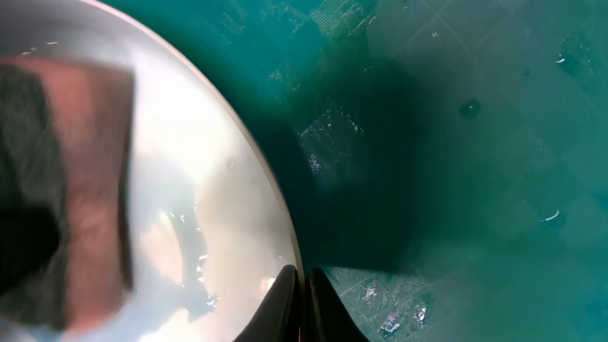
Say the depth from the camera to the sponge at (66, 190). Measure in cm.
Maybe 10.1 centimeters.
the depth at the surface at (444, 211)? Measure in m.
Roughly 0.093 meters.
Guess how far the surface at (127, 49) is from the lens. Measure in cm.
Somewhere near 10.3 centimeters.
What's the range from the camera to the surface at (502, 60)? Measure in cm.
Close to 8.2 centimeters.
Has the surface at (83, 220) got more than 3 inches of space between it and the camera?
yep
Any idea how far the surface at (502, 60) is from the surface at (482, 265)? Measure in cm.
I get 6.0 centimeters.
